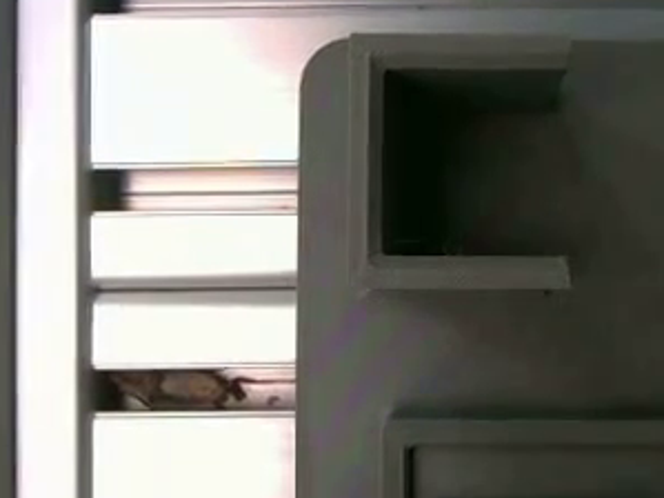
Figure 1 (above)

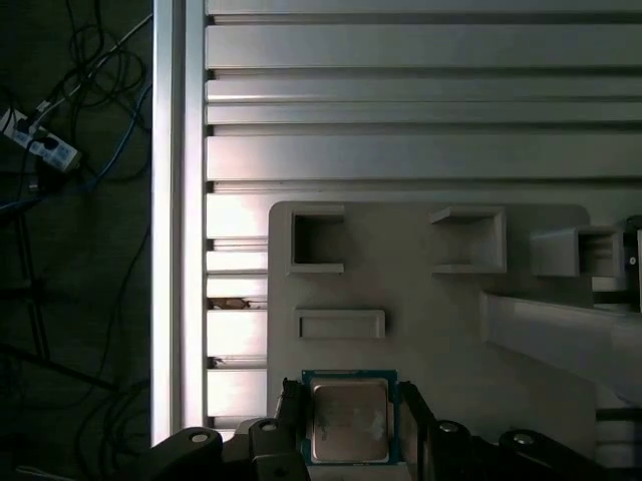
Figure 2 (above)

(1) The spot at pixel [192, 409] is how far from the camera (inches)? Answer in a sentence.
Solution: By my estimate, the spot at pixel [192, 409] is 10.5 inches from the camera.
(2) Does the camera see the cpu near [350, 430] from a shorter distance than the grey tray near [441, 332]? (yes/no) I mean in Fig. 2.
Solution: yes
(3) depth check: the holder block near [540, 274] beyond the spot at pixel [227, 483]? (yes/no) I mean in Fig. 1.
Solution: no
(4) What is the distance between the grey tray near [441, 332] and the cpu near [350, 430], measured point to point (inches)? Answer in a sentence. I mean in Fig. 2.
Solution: Measured point to point, the grey tray near [441, 332] and the cpu near [350, 430] are 5.2 inches apart.
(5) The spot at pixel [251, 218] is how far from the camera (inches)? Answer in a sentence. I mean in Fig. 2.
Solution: Looking through the camera, the spot at pixel [251, 218] is about 10.7 inches away.
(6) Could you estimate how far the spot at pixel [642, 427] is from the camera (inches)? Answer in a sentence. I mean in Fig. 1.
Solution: The camera's distance to the spot at pixel [642, 427] comes out to 5.9 inches.
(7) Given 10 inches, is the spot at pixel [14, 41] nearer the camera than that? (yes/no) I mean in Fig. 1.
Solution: yes
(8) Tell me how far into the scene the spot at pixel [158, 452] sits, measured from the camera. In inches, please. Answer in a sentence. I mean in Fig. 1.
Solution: The distance between the lens and the spot at pixel [158, 452] is 7.2 inches.
